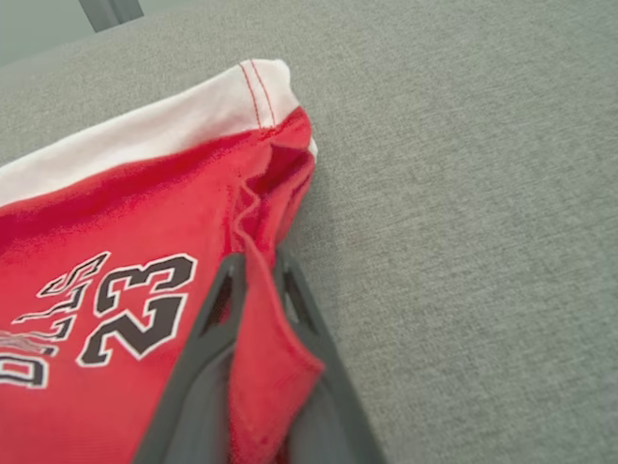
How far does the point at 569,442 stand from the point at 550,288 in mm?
42

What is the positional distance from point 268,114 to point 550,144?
101 millimetres

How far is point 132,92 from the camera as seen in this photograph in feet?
0.791

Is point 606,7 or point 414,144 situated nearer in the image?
point 414,144

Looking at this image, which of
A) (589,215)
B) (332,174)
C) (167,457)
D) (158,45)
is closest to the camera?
(167,457)

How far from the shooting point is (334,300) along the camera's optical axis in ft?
0.482

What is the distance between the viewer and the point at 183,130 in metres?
0.155

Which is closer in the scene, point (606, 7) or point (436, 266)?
point (436, 266)

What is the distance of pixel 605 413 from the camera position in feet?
0.405

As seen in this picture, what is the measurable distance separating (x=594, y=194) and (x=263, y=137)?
0.108m

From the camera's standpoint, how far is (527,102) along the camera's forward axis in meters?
0.192

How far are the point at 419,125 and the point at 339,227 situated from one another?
0.193 feet

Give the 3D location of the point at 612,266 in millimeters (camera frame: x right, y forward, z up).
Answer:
(88, 146, -10)

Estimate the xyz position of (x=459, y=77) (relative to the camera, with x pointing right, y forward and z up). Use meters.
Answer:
(0.064, 0.207, 0.066)

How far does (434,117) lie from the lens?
19.2 cm

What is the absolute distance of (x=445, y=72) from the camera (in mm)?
211

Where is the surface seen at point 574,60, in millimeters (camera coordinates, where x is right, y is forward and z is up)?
(109, 205, 71)

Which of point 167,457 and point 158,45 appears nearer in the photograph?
point 167,457

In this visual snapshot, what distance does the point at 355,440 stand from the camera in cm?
6.2

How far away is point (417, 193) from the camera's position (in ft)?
0.553

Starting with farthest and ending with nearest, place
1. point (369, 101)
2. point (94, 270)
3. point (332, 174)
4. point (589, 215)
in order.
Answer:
point (369, 101)
point (332, 174)
point (589, 215)
point (94, 270)

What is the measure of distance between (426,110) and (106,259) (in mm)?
138
